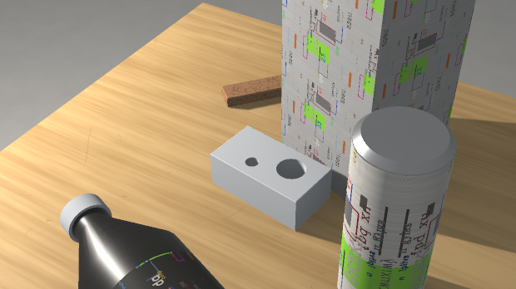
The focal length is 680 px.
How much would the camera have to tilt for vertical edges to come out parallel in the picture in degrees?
41°.

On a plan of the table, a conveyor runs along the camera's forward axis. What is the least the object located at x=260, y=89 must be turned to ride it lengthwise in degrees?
73°.

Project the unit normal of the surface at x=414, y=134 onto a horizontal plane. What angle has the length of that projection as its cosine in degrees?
90°.

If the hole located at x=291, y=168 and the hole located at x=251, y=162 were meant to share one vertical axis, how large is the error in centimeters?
2.9 cm.

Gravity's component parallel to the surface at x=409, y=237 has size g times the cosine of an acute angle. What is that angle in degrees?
0°.

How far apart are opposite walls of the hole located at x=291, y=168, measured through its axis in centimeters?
2.1 cm.

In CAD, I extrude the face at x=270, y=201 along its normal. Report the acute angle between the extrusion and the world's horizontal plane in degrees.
0°.

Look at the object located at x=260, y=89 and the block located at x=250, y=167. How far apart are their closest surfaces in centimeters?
6.2 cm.

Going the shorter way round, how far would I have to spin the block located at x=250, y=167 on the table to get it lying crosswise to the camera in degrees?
40°.

